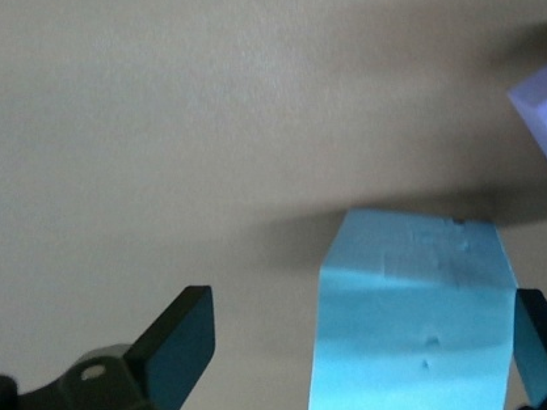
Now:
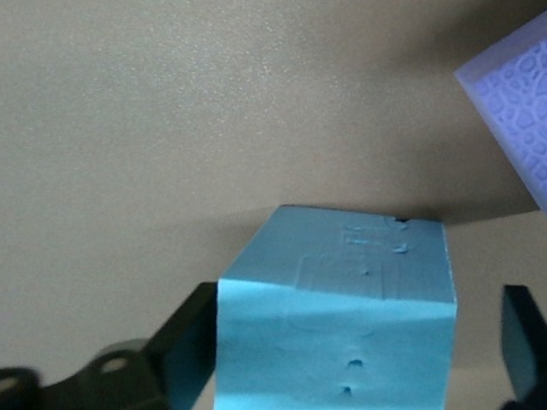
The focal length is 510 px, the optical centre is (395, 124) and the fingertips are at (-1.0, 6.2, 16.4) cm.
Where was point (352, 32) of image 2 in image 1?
[399, 44]
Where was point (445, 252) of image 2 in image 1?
[502, 249]
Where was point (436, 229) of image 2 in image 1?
[490, 230]
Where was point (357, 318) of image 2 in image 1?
[435, 302]
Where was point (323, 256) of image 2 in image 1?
[400, 251]
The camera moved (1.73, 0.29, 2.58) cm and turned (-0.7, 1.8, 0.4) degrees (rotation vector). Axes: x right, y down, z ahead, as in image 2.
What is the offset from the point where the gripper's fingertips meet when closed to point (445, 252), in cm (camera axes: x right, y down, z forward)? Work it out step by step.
Match in image 1: (502, 249)
Lens distortion: small
Corrected for the turn = (502, 249) rotated by (0.7, -1.8, -0.4) degrees = (486, 241)
Parallax in x = 486 - 445 = 41 px
Pixels from centre = 486 - 395 = 91 px
Depth = (focal length * move right - pixels from centre * move ahead) / parallax = (510 * 1.73 - 91 * 2.58) / 41 = (882.3 - 234.78) / 41 = 647.52 / 41 = 15.8 cm
Right of the camera = (x - centre x) * depth / focal length = (445 - 395) * 15.8 / 510 = 1.5 cm
Down from the camera = (y - centre y) * depth / focal length = (252 - 124) * 15.8 / 510 = 4.0 cm
From the fingertips = (right, down, depth) - fingertips = (1.5, 4.0, 15.8) - (-1.0, 6.2, 16.4) = (2.5, -2.2, -0.6) cm
Would the fingertips close on that exact spot? no
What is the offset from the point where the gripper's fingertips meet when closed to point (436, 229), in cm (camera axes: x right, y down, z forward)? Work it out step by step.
Match in image 1: (490, 230)
Lens distortion: small
Corrected for the turn = (490, 230) rotated by (0.7, -1.8, -0.4) degrees = (474, 222)
Parallax in x = 474 - 436 = 38 px
Pixels from centre = 474 - 395 = 79 px
Depth = (focal length * move right - pixels from centre * move ahead) / parallax = (510 * 1.73 - 79 * 2.58) / 38 = (882.3 - 203.82) / 38 = 678.48 / 38 = 17.9 cm
Right of the camera = (x - centre x) * depth / focal length = (436 - 395) * 17.9 / 510 = 1.4 cm
Down from the camera = (y - centre y) * depth / focal length = (229 - 124) * 17.9 / 510 = 3.7 cm
From the fingertips = (right, down, depth) - fingertips = (1.4, 3.7, 17.9) - (-1.0, 6.2, 16.4) = (2.4, -2.5, 1.5) cm
Would the fingertips close on that exact spot? no
